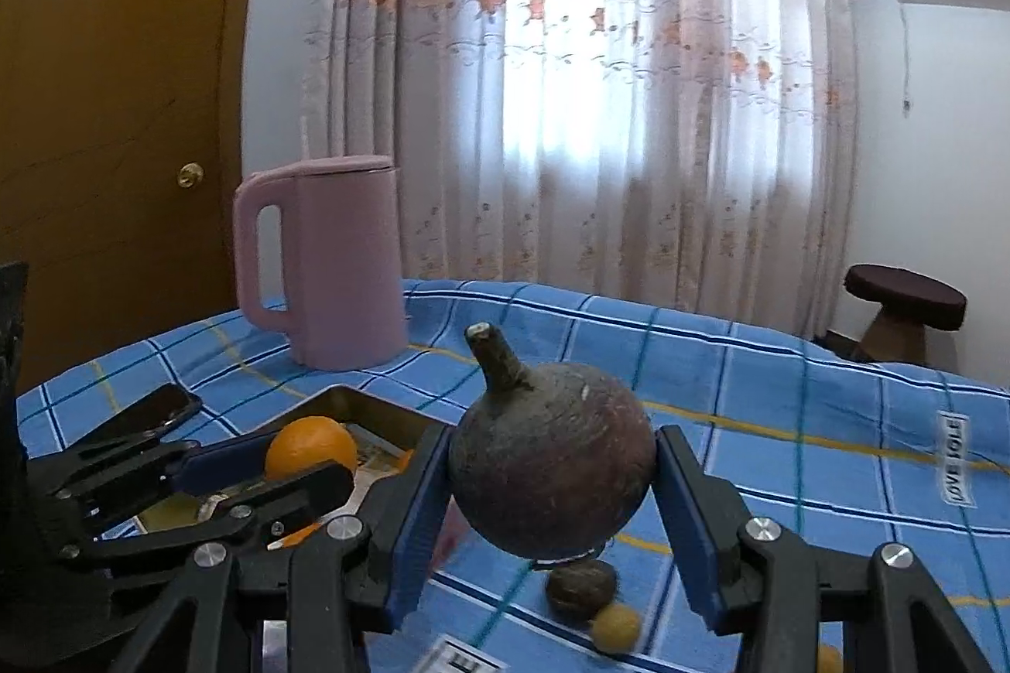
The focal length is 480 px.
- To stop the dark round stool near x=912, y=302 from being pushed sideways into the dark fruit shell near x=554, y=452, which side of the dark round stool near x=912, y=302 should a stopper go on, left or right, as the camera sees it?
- Left.
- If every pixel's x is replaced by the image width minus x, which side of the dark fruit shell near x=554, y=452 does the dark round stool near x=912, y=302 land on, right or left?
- Left.
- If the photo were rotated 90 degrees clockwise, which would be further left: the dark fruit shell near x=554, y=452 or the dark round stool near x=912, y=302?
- The dark fruit shell.
